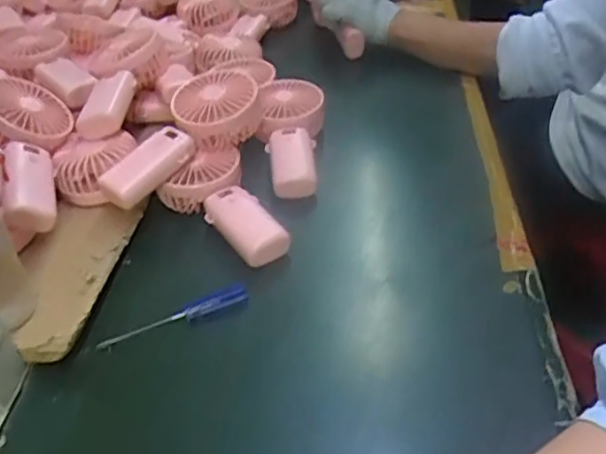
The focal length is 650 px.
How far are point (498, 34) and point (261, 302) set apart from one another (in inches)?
17.68

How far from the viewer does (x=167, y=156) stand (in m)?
0.609

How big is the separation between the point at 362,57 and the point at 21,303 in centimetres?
56.5

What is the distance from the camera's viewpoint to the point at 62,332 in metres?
0.492

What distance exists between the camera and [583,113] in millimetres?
882

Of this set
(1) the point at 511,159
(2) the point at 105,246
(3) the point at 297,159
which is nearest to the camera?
(2) the point at 105,246

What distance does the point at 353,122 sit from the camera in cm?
94.7

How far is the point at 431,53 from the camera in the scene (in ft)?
2.735

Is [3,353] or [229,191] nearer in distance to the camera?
[3,353]

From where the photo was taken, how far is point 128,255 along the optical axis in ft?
1.967

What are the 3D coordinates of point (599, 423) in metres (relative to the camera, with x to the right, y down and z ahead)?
(0.161, 0.107, 0.356)

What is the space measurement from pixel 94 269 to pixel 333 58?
1.732 feet

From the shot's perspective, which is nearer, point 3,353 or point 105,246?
point 3,353

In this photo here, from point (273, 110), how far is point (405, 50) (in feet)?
0.761

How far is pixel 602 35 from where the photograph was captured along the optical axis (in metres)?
0.739

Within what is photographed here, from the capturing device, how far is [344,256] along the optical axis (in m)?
0.556

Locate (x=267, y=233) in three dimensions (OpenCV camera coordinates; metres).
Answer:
(-0.031, 0.006, 0.569)

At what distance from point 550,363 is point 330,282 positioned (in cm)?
17.8

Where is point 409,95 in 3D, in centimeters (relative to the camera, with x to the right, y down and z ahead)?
(14.1, -17.4, 87.0)

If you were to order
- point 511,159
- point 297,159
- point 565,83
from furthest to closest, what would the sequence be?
point 511,159
point 565,83
point 297,159

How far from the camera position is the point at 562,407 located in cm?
44.0

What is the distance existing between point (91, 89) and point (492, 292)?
44.5 cm

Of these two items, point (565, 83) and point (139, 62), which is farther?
point (565, 83)
